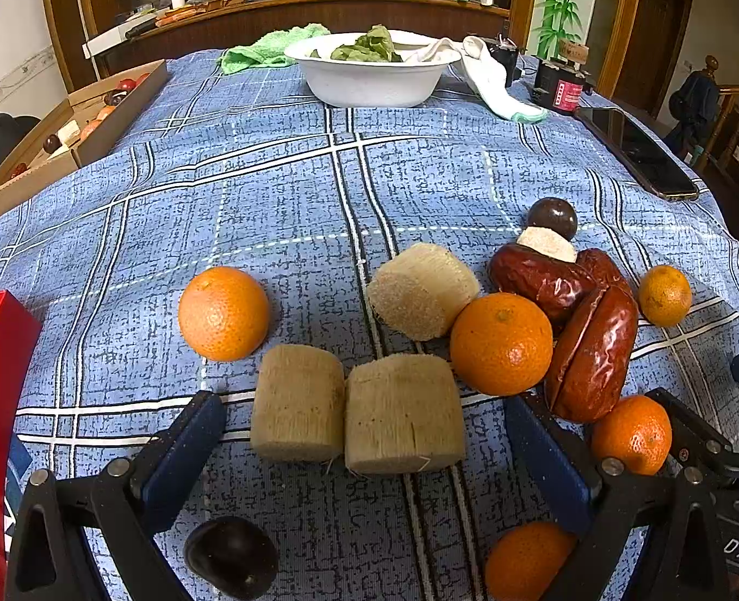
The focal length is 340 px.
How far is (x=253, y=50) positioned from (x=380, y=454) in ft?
1.54

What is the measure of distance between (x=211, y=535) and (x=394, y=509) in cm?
5.7

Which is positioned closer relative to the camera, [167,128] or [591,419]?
[591,419]

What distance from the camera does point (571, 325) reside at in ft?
0.33

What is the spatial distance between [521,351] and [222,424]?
0.10 m

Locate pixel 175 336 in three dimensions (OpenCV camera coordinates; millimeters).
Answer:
(-82, 15, 125)

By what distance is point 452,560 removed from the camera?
8.0cm

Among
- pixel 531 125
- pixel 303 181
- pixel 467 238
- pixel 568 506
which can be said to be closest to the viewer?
pixel 568 506

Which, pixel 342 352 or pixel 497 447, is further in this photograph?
pixel 342 352

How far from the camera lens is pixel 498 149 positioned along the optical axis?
17.4 centimetres

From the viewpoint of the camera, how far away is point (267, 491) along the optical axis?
0.307 ft

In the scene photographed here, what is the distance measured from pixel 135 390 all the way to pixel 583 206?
25.9cm

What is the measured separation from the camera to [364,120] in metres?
0.22

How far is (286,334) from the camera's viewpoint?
0.13 m

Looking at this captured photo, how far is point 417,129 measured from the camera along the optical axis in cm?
22.2

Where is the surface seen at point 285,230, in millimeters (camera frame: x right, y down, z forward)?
(-41, -34, 159)

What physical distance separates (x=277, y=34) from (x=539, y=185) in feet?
1.38

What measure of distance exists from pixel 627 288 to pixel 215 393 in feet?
0.56

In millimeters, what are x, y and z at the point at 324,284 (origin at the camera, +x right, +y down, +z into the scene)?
(-19, -7, 141)

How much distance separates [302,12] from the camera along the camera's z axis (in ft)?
1.63

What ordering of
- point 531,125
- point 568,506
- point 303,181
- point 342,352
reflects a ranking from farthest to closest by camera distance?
point 531,125, point 303,181, point 342,352, point 568,506

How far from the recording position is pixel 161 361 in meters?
0.12

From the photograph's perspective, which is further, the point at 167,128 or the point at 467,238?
the point at 167,128
